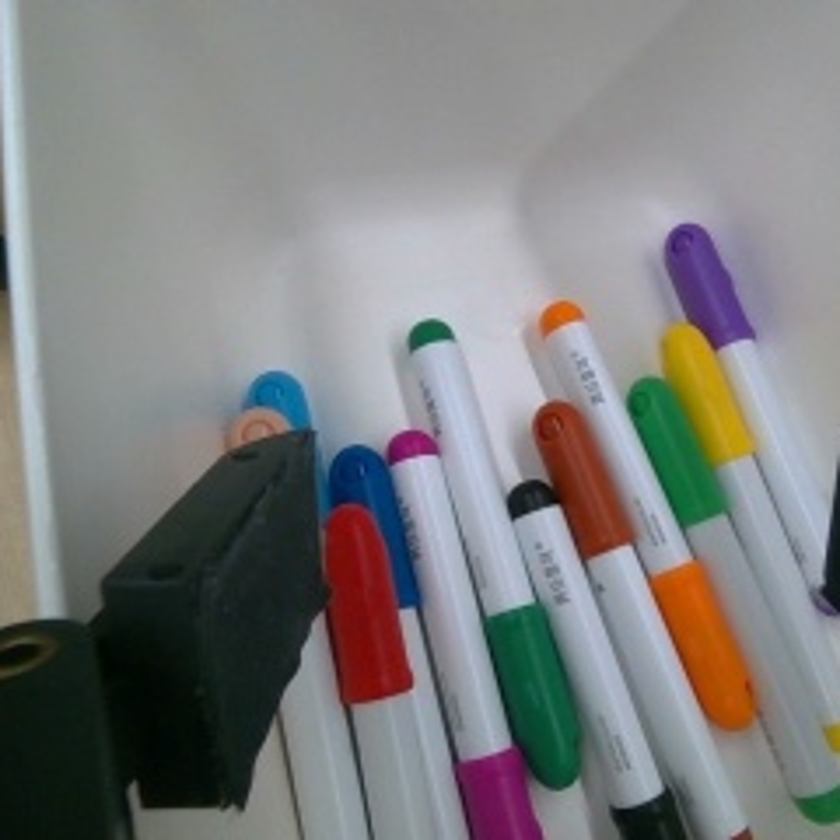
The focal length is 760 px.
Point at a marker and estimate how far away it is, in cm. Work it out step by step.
Location: (705, 638)
Edges: (557, 303), (741, 726)
Size in pixels = sqrt((741 - 557)**2 + (726 - 303)**2) = 461 px
Physical size ~ 13.3 cm
Distance from the camera = focal length * physical size / size in pixels = 760 * 13.3 / 461 = 21.9 cm
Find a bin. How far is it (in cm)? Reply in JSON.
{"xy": [491, 131], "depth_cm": 21.0}
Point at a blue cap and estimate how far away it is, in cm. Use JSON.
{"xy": [358, 467], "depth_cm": 21.0}
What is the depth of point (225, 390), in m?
0.190
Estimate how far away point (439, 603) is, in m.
0.198
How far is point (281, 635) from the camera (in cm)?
8.1
